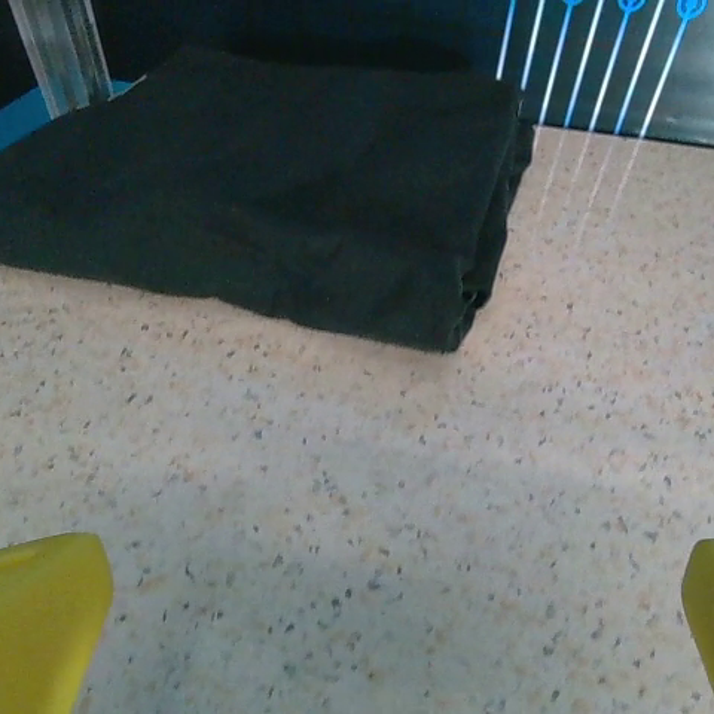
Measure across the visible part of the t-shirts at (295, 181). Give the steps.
Physical span ~ 22.6 cm
Edge pixels: (37, 130), (490, 221)
Span in the image = sqrt((490 - 37)**2 + (221 - 130)**2) = 462 px
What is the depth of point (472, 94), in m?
0.33
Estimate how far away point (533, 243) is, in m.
0.31
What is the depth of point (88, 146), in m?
0.28
